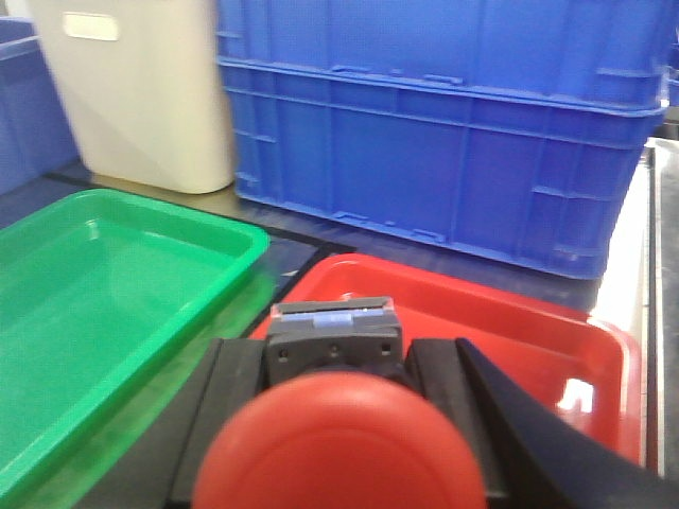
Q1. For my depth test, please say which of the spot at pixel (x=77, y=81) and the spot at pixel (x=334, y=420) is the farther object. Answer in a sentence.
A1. Of the spot at pixel (x=77, y=81) and the spot at pixel (x=334, y=420), the one sitting further away is the spot at pixel (x=77, y=81).

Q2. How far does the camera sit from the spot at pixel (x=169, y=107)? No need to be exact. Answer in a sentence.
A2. From where the picture was taken, the spot at pixel (x=169, y=107) is about 57cm away.

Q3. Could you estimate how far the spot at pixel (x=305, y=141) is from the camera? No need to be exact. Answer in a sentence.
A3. The distance from the camera to the spot at pixel (x=305, y=141) is 54cm.

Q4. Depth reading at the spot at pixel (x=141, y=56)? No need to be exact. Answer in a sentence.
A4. The camera sees the spot at pixel (x=141, y=56) at a depth of 54cm.

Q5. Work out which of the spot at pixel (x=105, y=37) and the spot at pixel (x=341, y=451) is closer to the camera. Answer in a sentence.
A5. From the camera's viewpoint, the closer of the spot at pixel (x=105, y=37) and the spot at pixel (x=341, y=451) is the spot at pixel (x=341, y=451).

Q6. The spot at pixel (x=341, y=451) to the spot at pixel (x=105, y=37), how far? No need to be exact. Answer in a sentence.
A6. The segment joining the spot at pixel (x=341, y=451) and the spot at pixel (x=105, y=37) has a length of 58cm.

